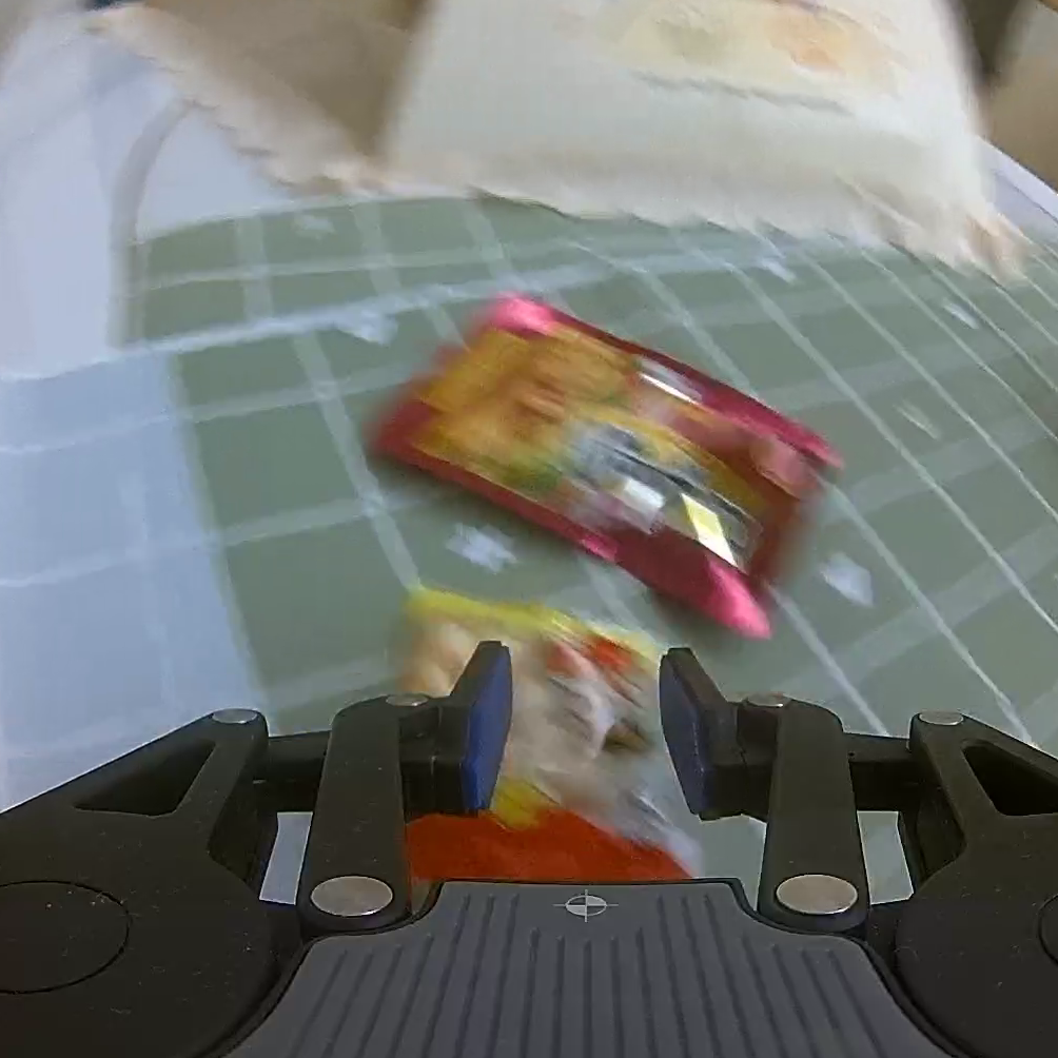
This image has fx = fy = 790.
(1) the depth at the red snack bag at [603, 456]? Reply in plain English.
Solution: Around 22.9cm.
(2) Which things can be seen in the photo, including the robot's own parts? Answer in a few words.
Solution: Two colourful packets, green checked cloth, cream fabric-like item, black gripper
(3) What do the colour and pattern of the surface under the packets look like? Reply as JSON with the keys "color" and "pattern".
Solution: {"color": "green", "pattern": "white grid lines"}
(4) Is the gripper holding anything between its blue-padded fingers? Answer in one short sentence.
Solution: The gripper's fingers are open and do not appear to be gripping anything, though a colourful packet lies beneath them.
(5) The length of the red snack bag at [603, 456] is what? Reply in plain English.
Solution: Approximately 13.0cm.
